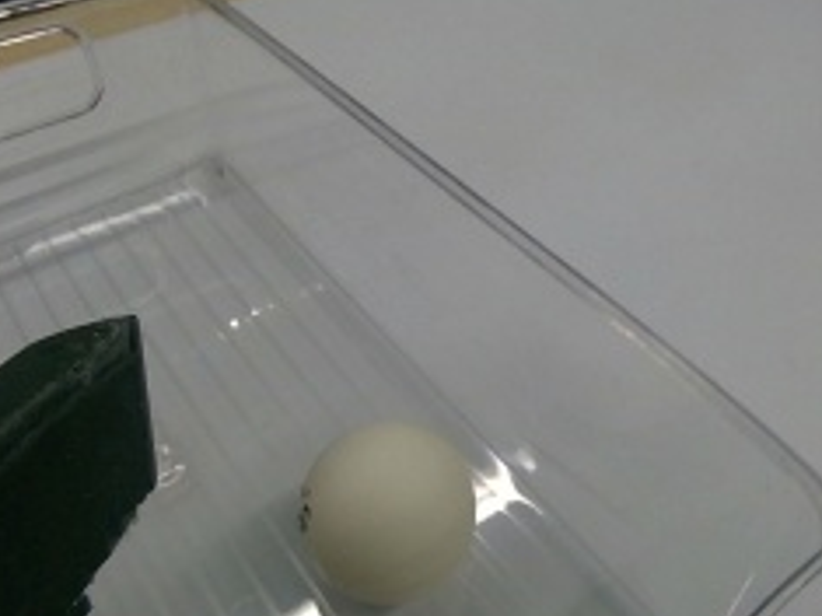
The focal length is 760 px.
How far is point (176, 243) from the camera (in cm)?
27.5
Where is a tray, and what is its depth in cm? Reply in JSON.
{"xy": [190, 194], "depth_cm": 29.5}
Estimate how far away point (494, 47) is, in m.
0.38
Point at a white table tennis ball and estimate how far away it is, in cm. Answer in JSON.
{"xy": [390, 491], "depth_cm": 16.3}
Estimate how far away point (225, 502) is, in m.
0.20
